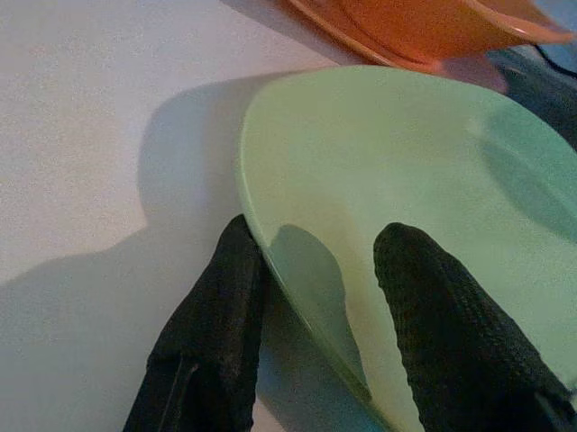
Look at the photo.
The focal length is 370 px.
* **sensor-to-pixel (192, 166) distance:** 4.7 inches
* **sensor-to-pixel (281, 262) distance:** 3.3 inches
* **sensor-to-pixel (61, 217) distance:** 3.7 inches
